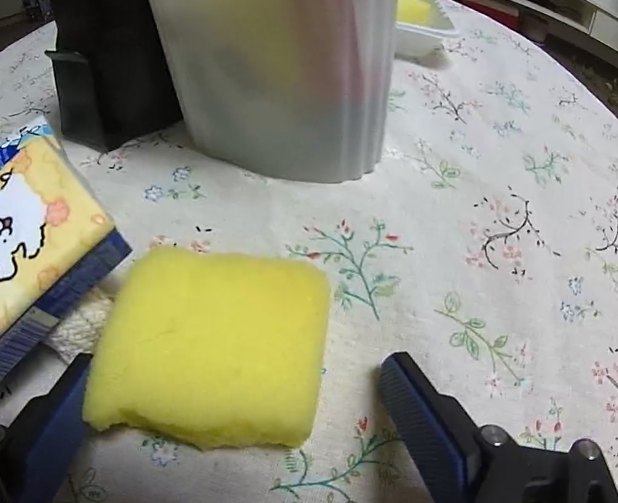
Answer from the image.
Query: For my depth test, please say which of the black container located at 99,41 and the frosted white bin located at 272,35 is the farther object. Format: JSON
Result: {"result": "black container"}
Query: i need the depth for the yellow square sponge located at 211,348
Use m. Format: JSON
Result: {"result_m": 0.098}
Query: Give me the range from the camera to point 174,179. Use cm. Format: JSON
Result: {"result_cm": 17.0}
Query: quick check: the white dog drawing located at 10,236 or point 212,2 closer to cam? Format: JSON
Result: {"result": "white dog drawing located at 10,236"}
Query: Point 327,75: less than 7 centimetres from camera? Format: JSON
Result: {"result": false}
